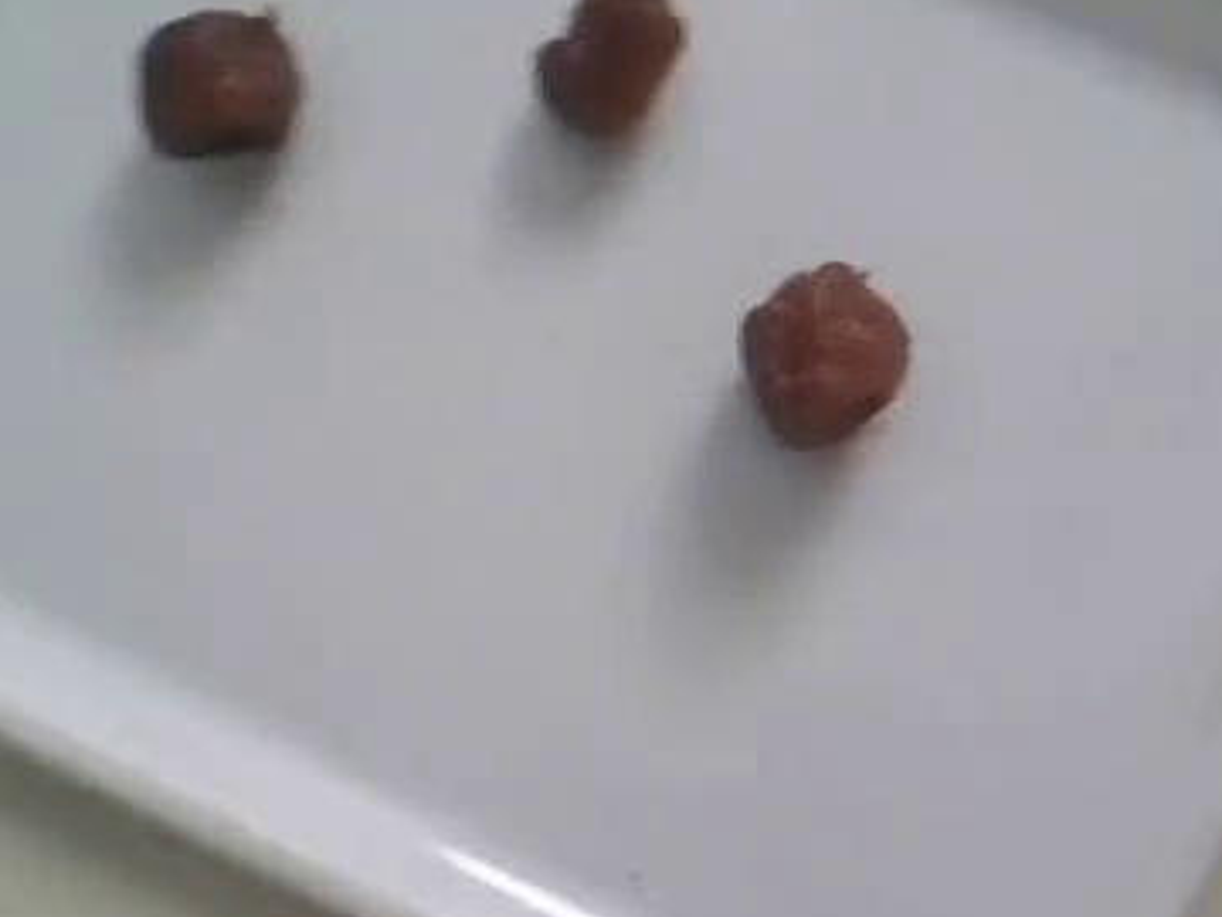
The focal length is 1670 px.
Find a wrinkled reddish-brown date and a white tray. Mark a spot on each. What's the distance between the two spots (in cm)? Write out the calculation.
Wrinkled reddish-brown date: pixel (602, 76), depth ≈ 25.9 cm
White tray: pixel (344, 504), depth ≈ 27.5 cm
Gap across the image ≈ 7.8 cm
Depth gap = 27.5 − 25.9 = 1.6 cm
Straight-line distance = √(gap across the image² + depth gap²) = √(7.8² + 1.6²) = 8.0 cm
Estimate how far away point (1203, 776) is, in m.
0.261
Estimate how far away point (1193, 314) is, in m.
0.268
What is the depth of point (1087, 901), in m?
0.263
